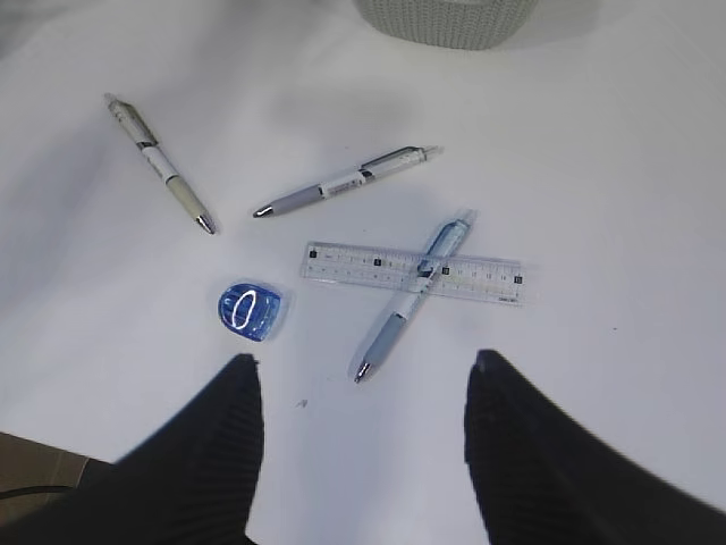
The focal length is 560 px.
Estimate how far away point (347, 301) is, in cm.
40.6
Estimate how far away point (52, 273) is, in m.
0.430
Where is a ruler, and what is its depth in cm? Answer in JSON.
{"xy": [480, 278], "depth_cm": 39.7}
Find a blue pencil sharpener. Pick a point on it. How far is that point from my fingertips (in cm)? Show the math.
Where the fingertips would meet: at (359, 368), depth ≈ 12.1 cm
Blue pencil sharpener: at (247, 307), depth ≈ 39.1 cm
Ahead = object depth - fingertip depth = 39.1 - 12.1 = 27.0 cm
Right of the fingertips ≈ -8.1 cm
Down from the fingertips ≈ 1.4 cm
Distance = √(ahead² + right² + down²) = √(27.0² + (-8.1)² + 1.4²) = 28.2 cm
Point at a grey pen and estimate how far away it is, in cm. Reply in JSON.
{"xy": [125, 112], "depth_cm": 44.3}
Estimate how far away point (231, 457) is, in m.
0.095
